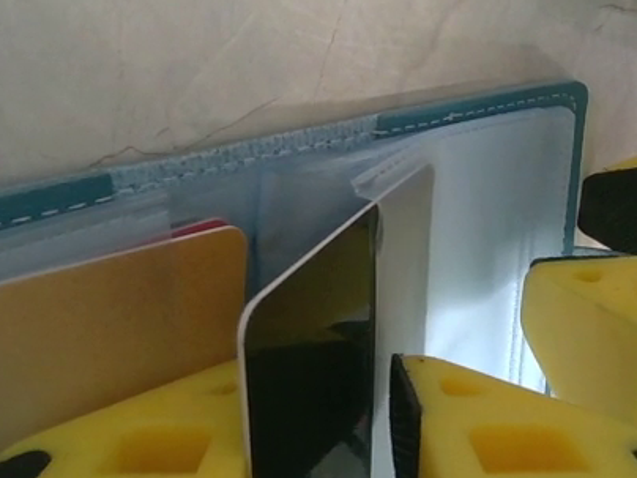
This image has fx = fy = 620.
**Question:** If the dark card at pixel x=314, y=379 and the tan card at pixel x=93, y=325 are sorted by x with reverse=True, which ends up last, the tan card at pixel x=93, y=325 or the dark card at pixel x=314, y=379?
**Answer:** the tan card

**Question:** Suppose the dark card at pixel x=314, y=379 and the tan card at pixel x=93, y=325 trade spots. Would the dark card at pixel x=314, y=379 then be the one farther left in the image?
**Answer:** yes

